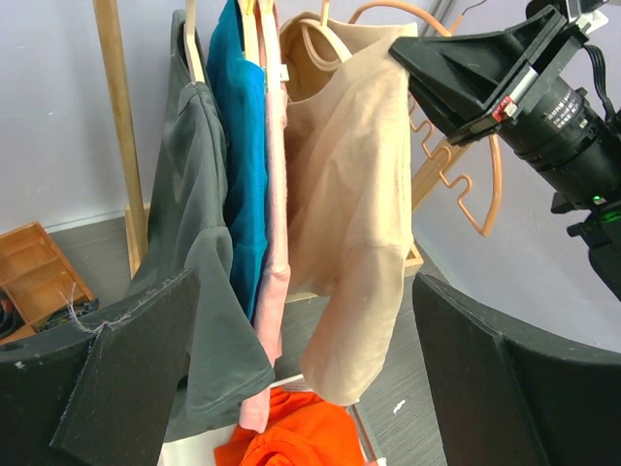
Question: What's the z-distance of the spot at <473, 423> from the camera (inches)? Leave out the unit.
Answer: 3.7

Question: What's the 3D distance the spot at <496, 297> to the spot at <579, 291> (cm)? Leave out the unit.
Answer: 17.5

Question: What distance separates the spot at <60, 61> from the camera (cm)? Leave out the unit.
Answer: 50.7

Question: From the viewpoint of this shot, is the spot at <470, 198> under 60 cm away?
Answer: No

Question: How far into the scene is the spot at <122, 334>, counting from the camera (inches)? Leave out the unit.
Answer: 3.5

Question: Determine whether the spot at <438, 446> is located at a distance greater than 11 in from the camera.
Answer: Yes

